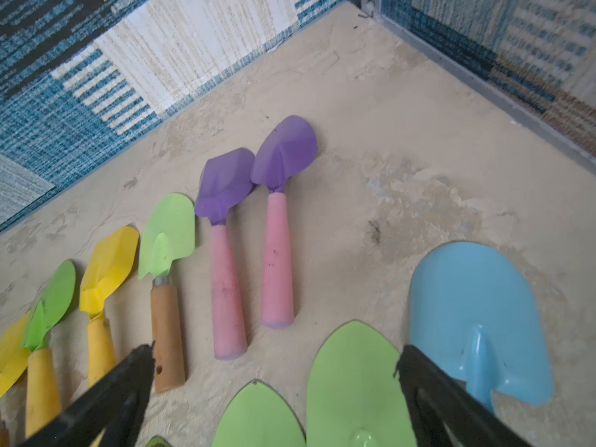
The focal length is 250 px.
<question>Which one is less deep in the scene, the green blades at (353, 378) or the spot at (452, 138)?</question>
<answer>The green blades at (353, 378)</answer>
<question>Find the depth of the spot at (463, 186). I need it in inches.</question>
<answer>~8.3 inches</answer>
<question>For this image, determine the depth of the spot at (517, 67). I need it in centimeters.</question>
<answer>~25.6 centimeters</answer>
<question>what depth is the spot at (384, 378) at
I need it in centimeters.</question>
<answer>~17.4 centimeters</answer>
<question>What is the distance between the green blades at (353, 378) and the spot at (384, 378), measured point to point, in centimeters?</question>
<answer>~2.0 centimeters</answer>
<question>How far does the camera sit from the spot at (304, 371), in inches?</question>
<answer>~7.3 inches</answer>
